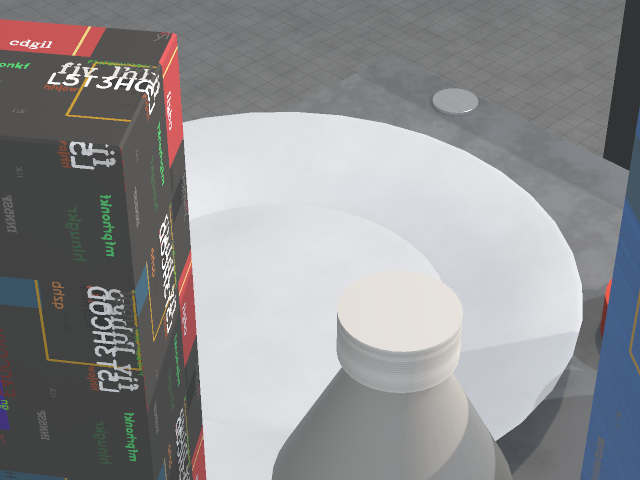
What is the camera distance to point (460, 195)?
0.689 meters

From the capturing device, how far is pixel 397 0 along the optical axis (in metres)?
2.613

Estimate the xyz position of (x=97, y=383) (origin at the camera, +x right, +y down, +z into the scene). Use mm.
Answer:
(-62, 40, 406)

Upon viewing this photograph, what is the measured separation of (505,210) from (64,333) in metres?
0.322

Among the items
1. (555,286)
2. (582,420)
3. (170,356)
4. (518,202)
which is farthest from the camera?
(518,202)

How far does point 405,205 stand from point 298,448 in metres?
0.334

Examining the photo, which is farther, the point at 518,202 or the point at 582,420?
the point at 518,202

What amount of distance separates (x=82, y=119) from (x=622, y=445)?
0.713 ft

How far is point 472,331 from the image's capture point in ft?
2.041

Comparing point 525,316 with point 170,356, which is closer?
point 170,356

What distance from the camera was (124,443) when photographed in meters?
0.419

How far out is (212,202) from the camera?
700mm

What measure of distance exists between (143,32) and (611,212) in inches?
14.19

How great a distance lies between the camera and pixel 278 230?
685 mm

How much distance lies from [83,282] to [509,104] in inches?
78.64

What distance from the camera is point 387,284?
1.156 feet

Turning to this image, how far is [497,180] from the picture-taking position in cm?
68.9

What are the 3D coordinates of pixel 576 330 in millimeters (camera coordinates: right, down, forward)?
(107, 38, 602)

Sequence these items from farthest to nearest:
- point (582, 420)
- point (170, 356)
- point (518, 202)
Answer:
point (518, 202), point (582, 420), point (170, 356)

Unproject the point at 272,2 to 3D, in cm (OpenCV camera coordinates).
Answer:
(-8.6, -42.8, 260.6)

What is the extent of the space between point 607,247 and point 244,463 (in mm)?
224

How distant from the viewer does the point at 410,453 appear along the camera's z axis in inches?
13.75
